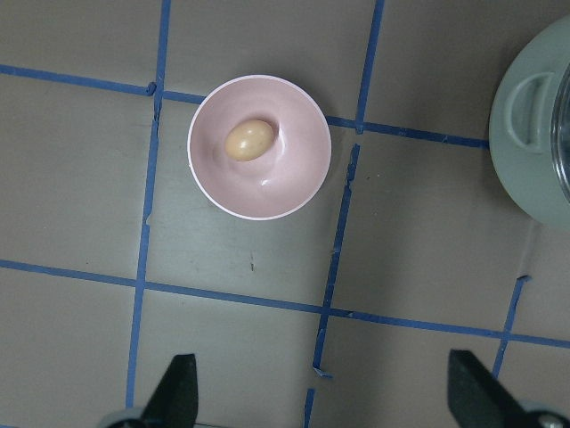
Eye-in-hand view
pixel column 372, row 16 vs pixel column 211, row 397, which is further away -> pixel column 211, row 397
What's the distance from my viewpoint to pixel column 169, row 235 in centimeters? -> 51.7
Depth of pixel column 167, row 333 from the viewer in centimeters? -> 54.2
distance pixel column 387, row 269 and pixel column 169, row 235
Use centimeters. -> 27.9
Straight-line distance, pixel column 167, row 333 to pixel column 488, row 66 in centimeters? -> 51.5
